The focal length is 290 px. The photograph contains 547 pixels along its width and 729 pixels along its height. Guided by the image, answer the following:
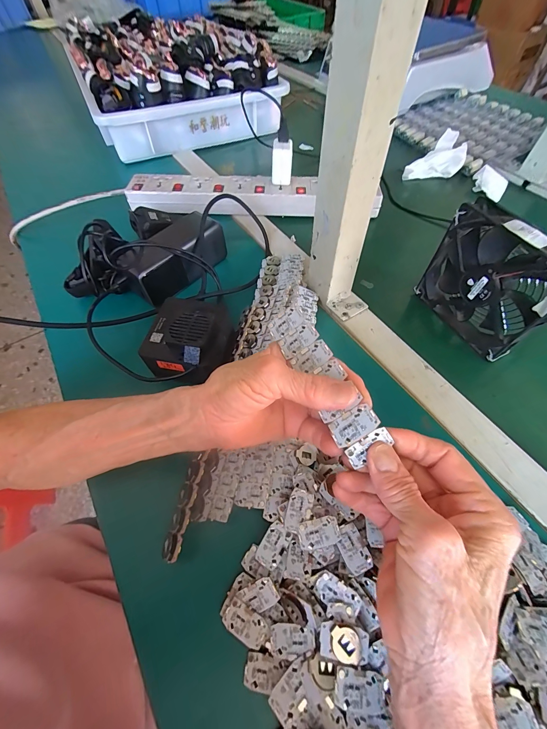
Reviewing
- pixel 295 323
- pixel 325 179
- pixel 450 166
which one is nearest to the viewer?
pixel 295 323

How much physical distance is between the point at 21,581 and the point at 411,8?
0.50 meters

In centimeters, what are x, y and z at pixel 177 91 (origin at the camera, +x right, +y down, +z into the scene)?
(-16.9, -48.4, 51.9)

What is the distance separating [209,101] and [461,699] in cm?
78.1

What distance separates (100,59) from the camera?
21.03 inches

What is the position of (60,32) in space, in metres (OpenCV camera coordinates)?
(-1.024, -1.601, 1.412)

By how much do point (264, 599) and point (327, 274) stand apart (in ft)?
0.97

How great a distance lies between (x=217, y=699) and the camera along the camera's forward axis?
269 millimetres

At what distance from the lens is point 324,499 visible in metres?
0.23

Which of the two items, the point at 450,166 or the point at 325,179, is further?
the point at 450,166

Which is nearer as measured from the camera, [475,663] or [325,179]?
[475,663]

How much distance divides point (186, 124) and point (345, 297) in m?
0.49

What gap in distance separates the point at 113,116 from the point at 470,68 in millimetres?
733

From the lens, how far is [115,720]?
22.9 centimetres

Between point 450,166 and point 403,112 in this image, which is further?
point 403,112

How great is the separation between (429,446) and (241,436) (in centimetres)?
12.1

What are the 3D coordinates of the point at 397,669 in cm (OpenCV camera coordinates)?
(6.0, 14.8, 14.2)

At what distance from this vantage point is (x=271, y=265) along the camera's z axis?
0.38 m

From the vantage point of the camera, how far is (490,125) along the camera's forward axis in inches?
22.86

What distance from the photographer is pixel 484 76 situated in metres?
0.65

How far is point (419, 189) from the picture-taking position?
52.3 centimetres

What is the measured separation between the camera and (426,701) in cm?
12.7

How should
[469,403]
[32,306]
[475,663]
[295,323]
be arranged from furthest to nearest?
1. [32,306]
2. [469,403]
3. [295,323]
4. [475,663]
